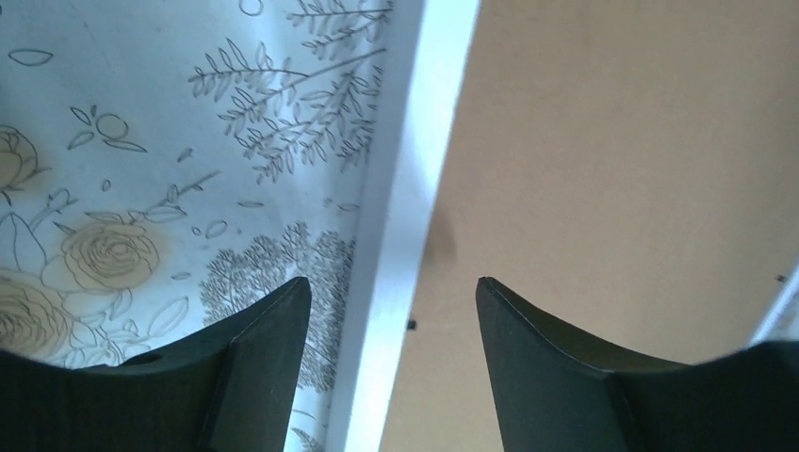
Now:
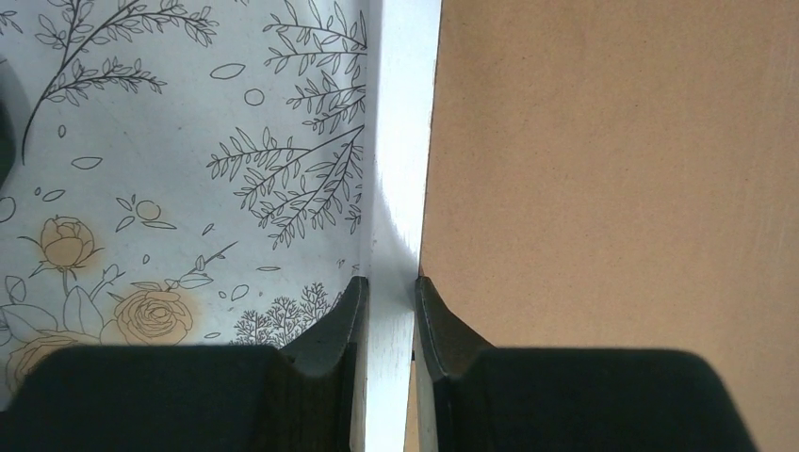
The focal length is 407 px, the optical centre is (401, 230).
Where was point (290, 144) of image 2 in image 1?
[287, 66]
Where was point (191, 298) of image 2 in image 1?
[159, 234]
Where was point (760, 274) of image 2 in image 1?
[685, 232]
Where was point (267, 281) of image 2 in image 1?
[247, 218]
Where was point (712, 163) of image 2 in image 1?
[669, 130]
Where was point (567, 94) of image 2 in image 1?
[567, 48]
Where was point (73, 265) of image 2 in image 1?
[7, 186]
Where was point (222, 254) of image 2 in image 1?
[200, 185]
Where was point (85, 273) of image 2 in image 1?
[23, 198]
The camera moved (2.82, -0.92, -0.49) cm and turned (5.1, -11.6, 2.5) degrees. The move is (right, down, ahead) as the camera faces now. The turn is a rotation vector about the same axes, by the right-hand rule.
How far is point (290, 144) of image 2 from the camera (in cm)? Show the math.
Same point in image 1: (287, 66)
Lens distortion: small
With the camera's turn undone = (287, 66) rotated by (-5.1, 11.6, -2.5) degrees = (369, 115)
Shift in x = 369 - 290 = 79 px
Pixels from centre = 369 - 401 = -32 px
Depth = (focal length · move right - pixels from centre · move ahead) / shift = (407 · 2.82 - (-32) · (-0.49)) / 79 = (1147.74 - 15.68) / 79 = 1132.06 / 79 = 14.3 cm
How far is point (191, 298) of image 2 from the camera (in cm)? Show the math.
Same point in image 1: (159, 234)
Lens distortion: small
With the camera's turn undone = (159, 234) rotated by (-5.1, 11.6, -2.5) degrees = (260, 276)
Shift in x = 260 - 191 = 69 px
Pixels from centre = 260 - 401 = -141 px
Depth = (focal length · move right - pixels from centre · move ahead) / shift = (407 · 2.82 - (-141) · (-0.49)) / 69 = (1147.74 - 69.09) / 69 = 1078.65 / 69 = 15.6 cm
